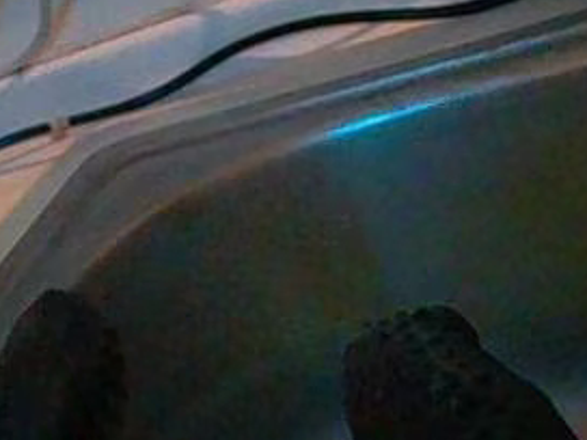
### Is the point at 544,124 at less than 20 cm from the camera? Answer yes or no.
no

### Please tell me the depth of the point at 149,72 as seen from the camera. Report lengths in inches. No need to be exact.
18 in

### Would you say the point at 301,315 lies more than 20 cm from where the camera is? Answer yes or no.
yes

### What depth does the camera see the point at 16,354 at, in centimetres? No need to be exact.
8 cm

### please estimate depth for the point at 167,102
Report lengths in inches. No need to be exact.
17 in

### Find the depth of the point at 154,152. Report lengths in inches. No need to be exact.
15 in

